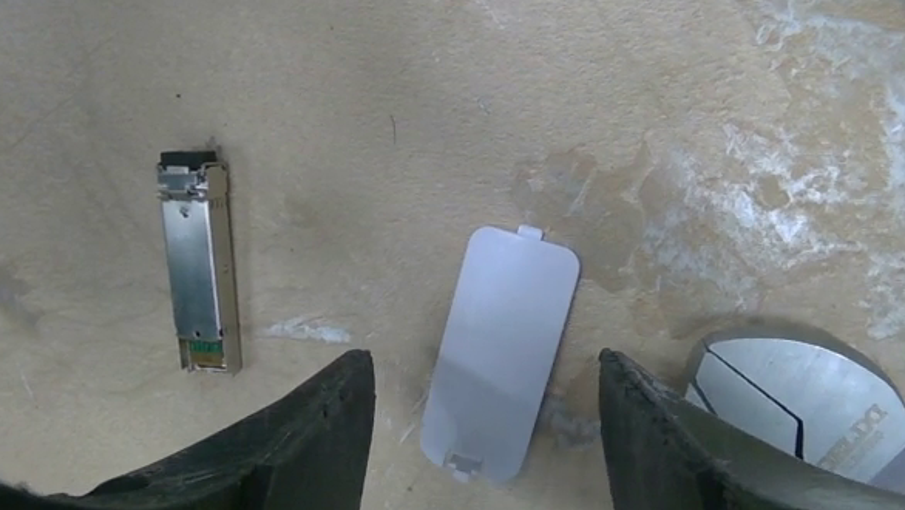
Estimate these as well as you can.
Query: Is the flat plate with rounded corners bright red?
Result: No, it is a pale greyish white.
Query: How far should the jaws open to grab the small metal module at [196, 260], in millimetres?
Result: 16
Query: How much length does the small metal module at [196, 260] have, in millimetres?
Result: 57
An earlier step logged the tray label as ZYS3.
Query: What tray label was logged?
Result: ZYS3
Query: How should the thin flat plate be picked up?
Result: Grip it gently by its long edges, avoiding the small tabs at its ends.
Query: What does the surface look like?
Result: It is a tan, worn surface with whitish scuffs and stains.
